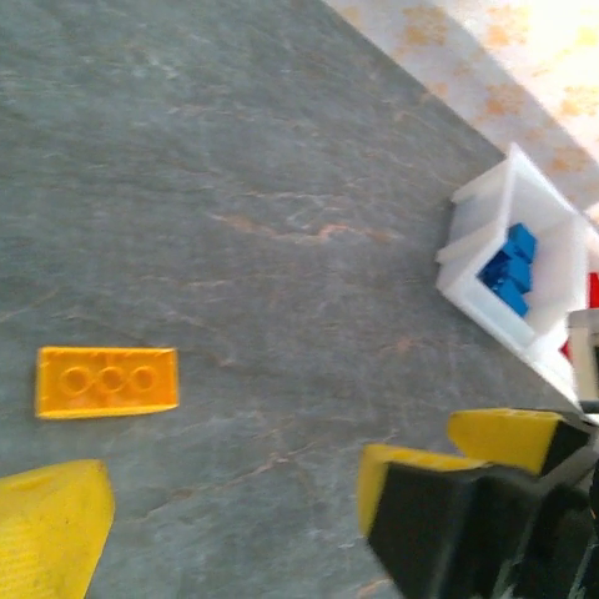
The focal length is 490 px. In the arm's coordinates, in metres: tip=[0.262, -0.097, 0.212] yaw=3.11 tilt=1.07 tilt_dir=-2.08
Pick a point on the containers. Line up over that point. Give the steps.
Containers: pixel (511, 169)
Spot straight below the gripper: (88, 511)
Error right in the image ≈ 0.294 m
Error up in the image ≈ 0.304 m
Image right, in the arm's axes = (cos(yaw), sin(yaw)) = (cos(3.11), sin(3.11)) = (-1.000, 0.032)
Image up, in the arm's axes = (-sin(yaw), cos(yaw)) = (-0.032, -1.000)
Move = error right × image right + error up × image up = 0.294 × (-1.000, 0.032) + 0.304 × (-0.032, -1.000) = (-0.304, -0.295) m
New position = tip + move = (0.262, -0.097) + (-0.304, -0.295) = (-0.042, -0.392) m
Length of the move = √((-0.304)² + (-0.295)²) = 0.424 m
Lined up before the move (within 0.02 m)? 0.424 ≥ 0.02, so no
